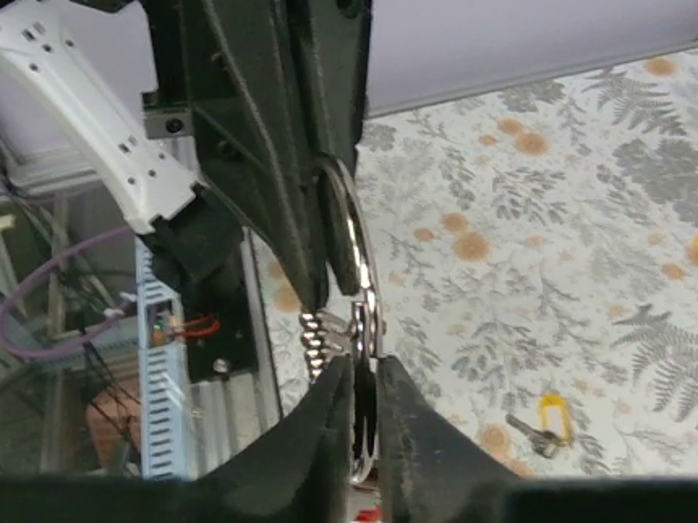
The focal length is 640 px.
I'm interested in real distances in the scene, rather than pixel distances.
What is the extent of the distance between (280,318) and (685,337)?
40.2 cm

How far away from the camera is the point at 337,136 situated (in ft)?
0.566

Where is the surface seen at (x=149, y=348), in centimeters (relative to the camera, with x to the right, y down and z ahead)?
(-20.5, 9.0, 65.5)

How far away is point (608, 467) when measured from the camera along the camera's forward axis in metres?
0.531

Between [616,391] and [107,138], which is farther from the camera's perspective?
[616,391]

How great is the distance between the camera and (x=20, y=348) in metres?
0.674

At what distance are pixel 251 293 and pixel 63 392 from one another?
0.697ft

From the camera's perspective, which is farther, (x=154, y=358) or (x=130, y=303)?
(x=130, y=303)

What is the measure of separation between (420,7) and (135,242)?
0.460 m

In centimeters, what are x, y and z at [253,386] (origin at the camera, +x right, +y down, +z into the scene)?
(-9.3, 12.2, 61.7)

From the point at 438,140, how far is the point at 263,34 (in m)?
0.658

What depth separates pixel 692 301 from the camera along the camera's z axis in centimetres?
62.3

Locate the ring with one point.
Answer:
(361,256)

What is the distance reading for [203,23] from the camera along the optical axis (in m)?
0.183

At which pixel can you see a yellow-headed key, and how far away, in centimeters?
(549,420), 56.2 centimeters

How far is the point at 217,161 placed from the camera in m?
0.211

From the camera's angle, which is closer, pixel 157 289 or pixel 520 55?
pixel 157 289

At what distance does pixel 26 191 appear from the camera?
2.739 feet

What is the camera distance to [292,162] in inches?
6.67
